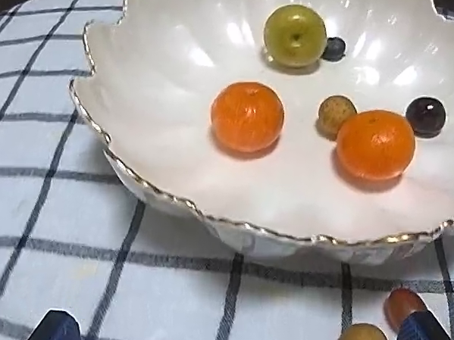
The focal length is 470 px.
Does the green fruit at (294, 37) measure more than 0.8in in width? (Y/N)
Y
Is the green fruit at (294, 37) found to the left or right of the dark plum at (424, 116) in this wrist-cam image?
left
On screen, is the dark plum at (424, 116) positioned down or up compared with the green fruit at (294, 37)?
down
